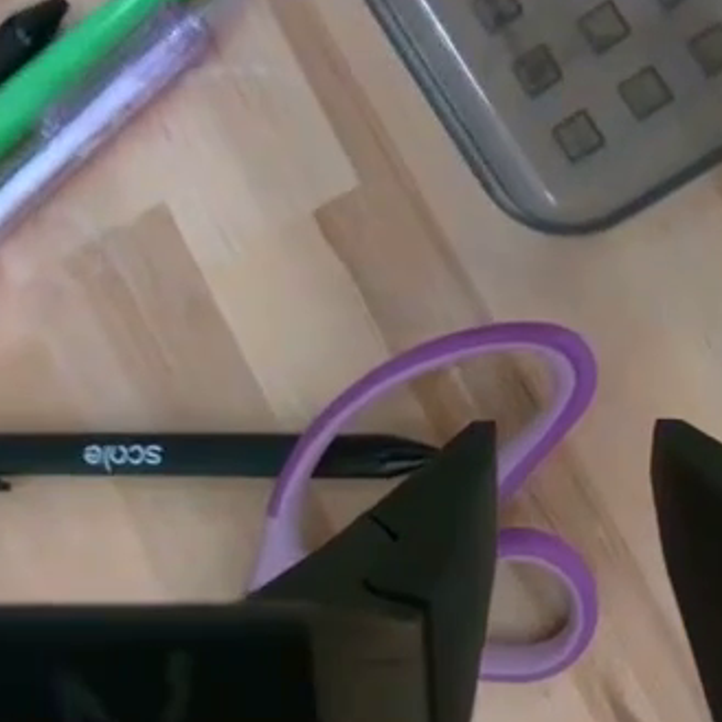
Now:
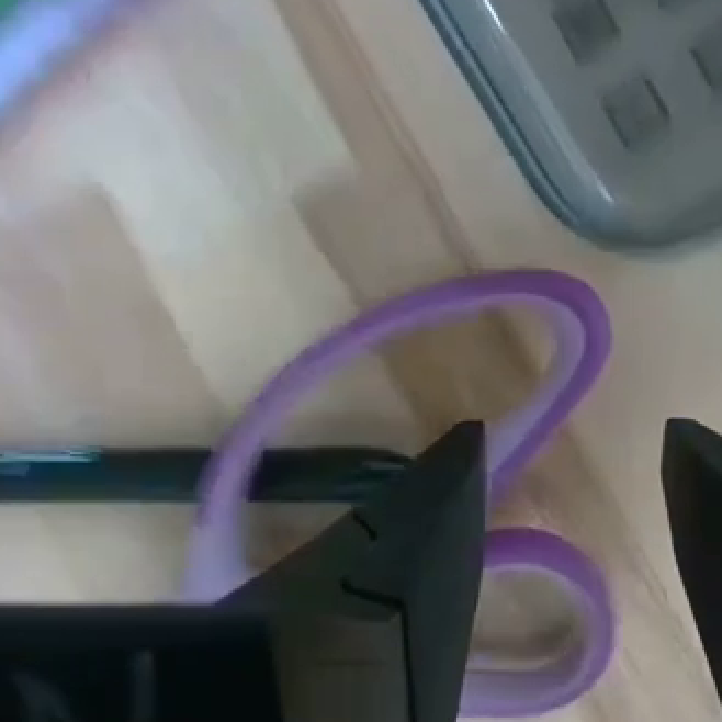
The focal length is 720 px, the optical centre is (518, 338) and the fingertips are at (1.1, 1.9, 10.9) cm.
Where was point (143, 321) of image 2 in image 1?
[201, 321]
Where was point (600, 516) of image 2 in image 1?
[587, 514]
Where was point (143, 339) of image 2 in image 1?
[202, 336]
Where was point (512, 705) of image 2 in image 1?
[514, 673]
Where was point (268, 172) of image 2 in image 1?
[295, 195]
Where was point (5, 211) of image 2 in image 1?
[90, 228]
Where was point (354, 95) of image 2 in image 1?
[361, 134]
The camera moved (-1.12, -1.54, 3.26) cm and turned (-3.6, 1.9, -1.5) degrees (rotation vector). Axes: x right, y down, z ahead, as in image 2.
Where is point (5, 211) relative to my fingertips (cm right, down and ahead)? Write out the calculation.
Same point in image 1: (90, 228)
Lens distortion: small
Without the rotation = (90, 228) rotated by (3.6, -1.9, 1.5) degrees = (55, 166)
Disparity in x = 55 − 5 = 50 px
Pixels from centre = 55 − 518 = -463 px
Depth = (focal length × move right − pixels from centre × move ahead) / disparity = (720 × (-1.12) − (-463) × 3.26) / 50 = (-806.4 − (-1509.38)) / 50 = 702.98 / 50 = 14.1 cm
Right of the camera ≈ -10.2 cm
Down from the camera ≈ -2.5 cm
From the fingertips = (right, down, depth) − fingertips = (-10.2, -2.5, 14.1) − (1.1, 1.9, 10.9) = (-11.3, -4.4, 3.2) cm
Between the fingers? no
